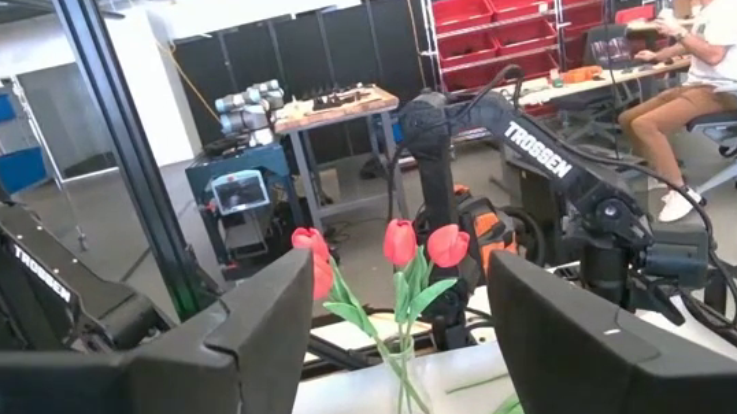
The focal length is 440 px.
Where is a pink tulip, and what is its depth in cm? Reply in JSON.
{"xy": [402, 244], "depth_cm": 47.0}
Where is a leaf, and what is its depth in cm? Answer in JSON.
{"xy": [425, 296], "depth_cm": 49.8}
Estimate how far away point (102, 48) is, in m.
0.513
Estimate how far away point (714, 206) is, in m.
2.559
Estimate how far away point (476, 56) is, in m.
3.739
